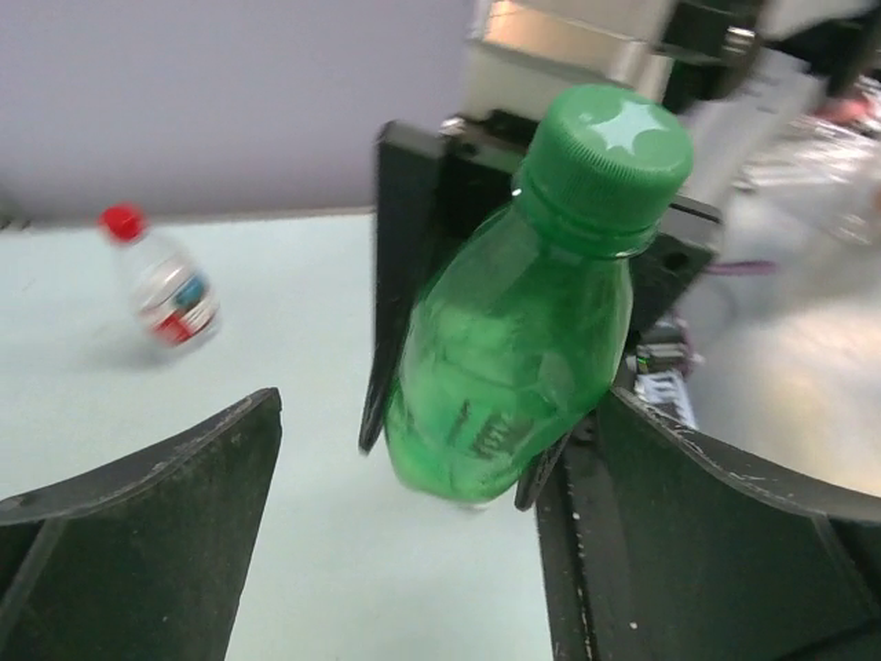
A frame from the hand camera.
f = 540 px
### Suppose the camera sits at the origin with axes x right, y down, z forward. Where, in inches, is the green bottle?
(0.6, 0.1, 4.6)

